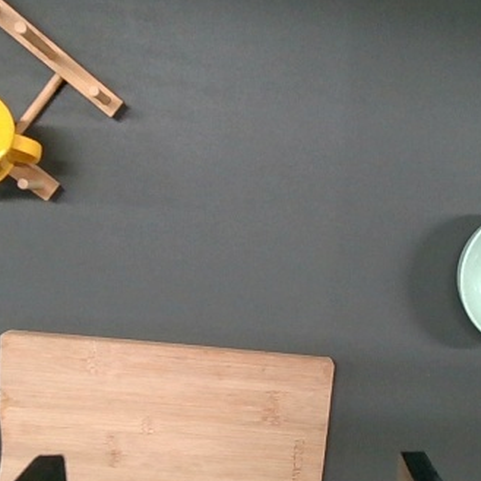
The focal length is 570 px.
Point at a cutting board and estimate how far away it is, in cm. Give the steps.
Pixel: (193, 445)
Opposite edges: (2, 443), (321, 468)
Span in pixels = √((321 - 2)² + (468 - 443)²) = 320 px
Actual span ≈ 32.5 cm
Depth = focal length · actual span / span in pixels = 570 · 32.5 / 320 = 57.9 cm
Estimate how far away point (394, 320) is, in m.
0.575
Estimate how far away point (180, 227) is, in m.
0.559
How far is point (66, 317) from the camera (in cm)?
56.7
